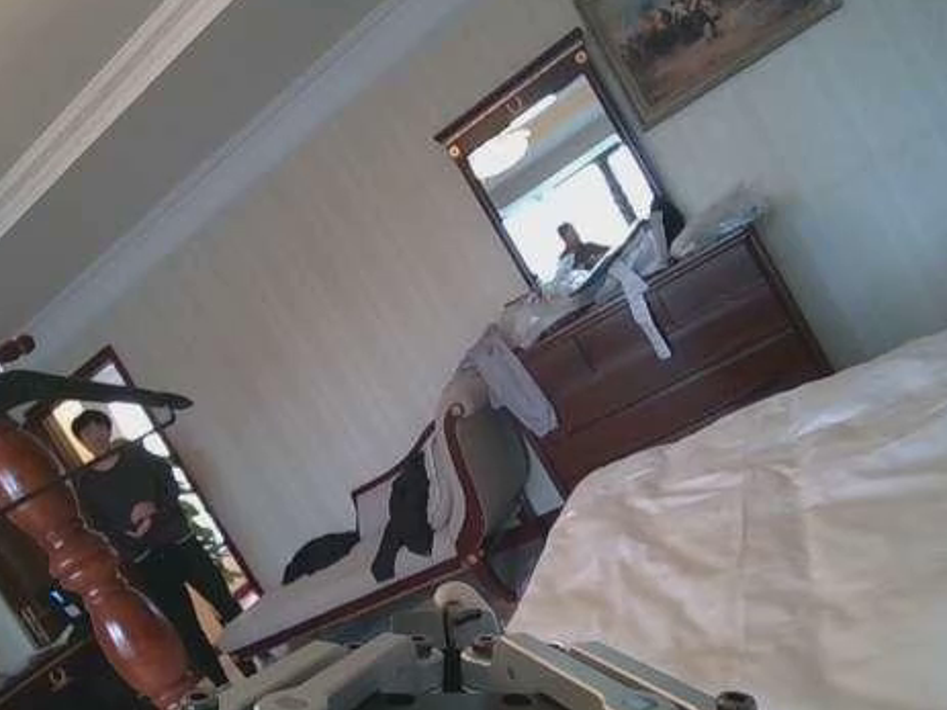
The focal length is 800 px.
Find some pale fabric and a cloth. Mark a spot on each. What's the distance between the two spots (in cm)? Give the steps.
Pale fabric: pixel (843, 555), depth ≈ 92.9 cm
Cloth: pixel (512, 387), depth ≈ 332.5 cm
Offset in the image plane ≈ 35.5 cm
Depth offset = 332.5 - 92.9 = 239.6 cm
Total distance = √(offset in the image plane² + depth offset²) = √(35.5² + 239.6²) = 242.2 cm
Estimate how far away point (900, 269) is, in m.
3.118
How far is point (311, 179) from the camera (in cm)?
394.9
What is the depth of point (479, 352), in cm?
340.9
